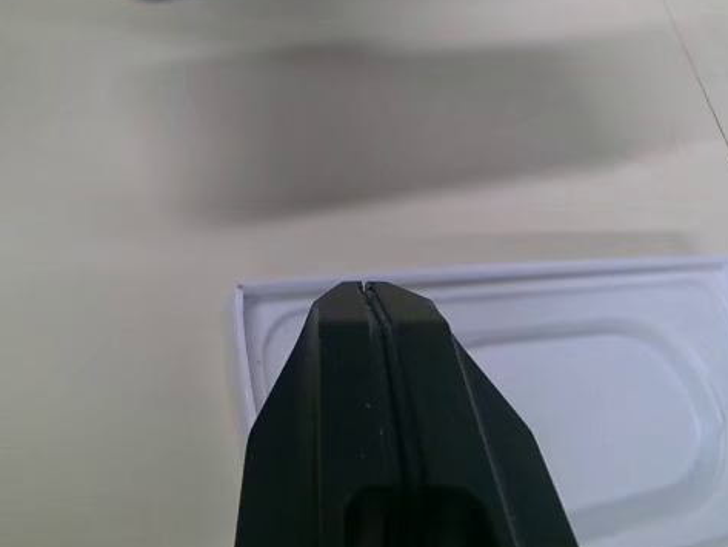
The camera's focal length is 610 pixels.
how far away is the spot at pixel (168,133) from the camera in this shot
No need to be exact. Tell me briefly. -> The spot at pixel (168,133) sits about 17 cm away.
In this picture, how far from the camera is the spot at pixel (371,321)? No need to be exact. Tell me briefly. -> Close to 8 cm.
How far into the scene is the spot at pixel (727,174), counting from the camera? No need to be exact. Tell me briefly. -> Around 25 cm.
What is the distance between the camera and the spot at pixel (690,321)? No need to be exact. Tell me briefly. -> That's 21 cm.
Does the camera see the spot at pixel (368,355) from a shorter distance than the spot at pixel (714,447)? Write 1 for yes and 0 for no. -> 1
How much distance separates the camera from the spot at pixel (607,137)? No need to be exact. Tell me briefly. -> Roughly 24 cm from the viewpoint.
